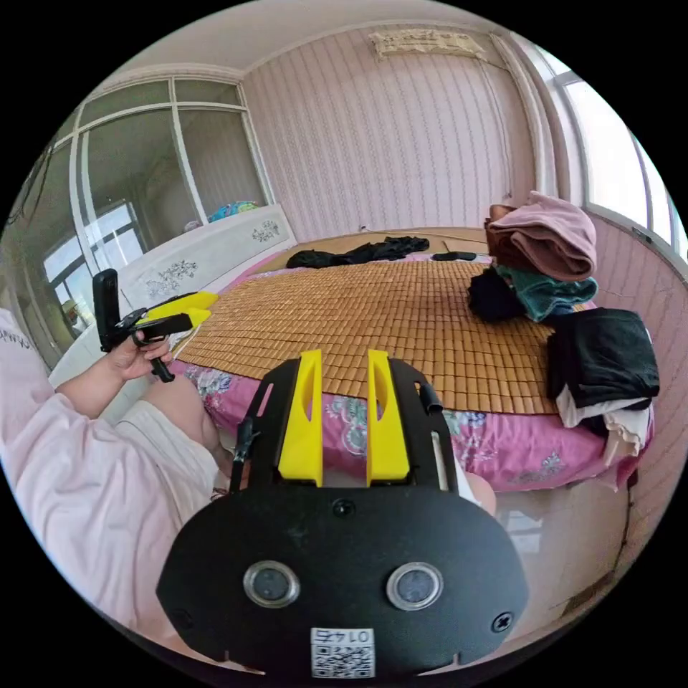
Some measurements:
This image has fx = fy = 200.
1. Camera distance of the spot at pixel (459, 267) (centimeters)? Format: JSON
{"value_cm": 79.8}
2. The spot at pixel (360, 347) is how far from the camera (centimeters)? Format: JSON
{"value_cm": 53.2}
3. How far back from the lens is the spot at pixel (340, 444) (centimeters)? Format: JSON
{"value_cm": 37.1}
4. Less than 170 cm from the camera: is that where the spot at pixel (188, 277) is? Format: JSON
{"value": true}
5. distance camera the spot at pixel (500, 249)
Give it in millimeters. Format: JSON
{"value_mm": 351}
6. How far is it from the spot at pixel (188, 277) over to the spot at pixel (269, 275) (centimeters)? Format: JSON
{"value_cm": 61.9}
